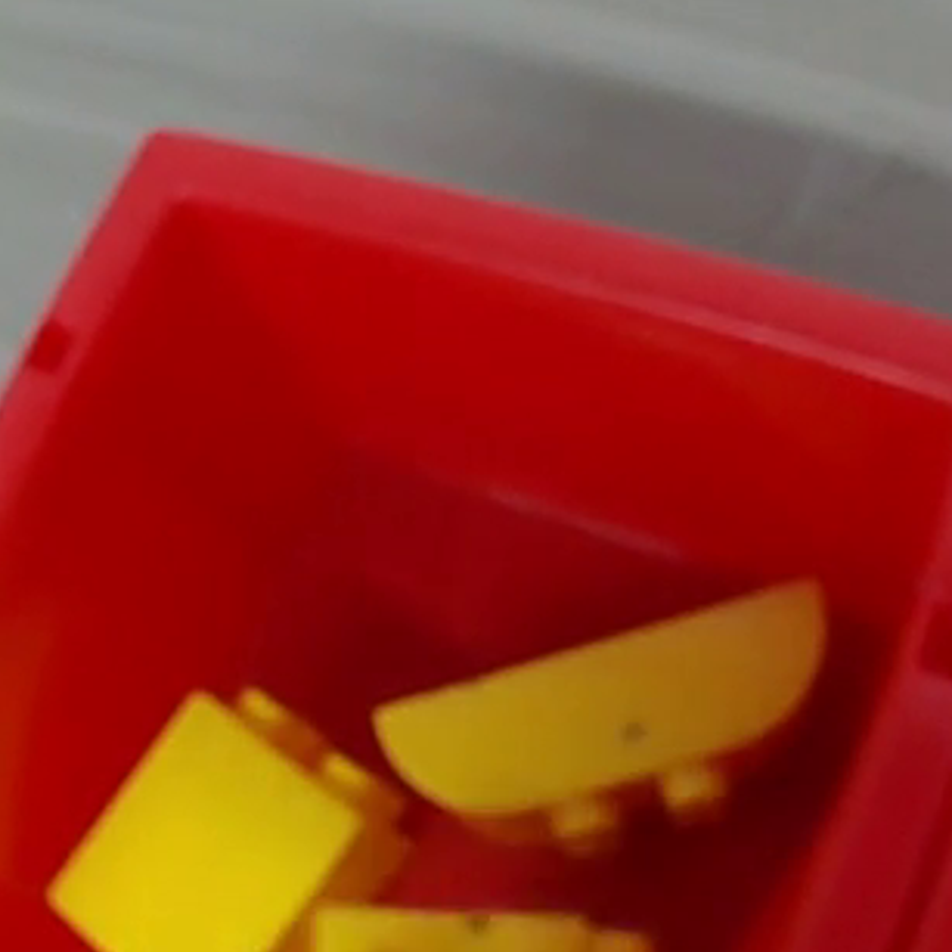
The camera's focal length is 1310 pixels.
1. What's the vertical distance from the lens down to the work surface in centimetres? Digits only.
20.3
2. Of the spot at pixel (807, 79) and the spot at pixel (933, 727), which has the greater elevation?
spot at pixel (933, 727)
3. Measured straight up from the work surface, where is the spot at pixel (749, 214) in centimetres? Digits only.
0.0
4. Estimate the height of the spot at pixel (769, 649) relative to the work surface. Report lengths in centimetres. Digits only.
3.4
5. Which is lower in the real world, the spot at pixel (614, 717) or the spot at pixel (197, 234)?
spot at pixel (614, 717)
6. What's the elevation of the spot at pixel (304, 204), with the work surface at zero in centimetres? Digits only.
7.9
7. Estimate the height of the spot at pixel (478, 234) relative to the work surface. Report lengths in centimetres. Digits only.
7.9
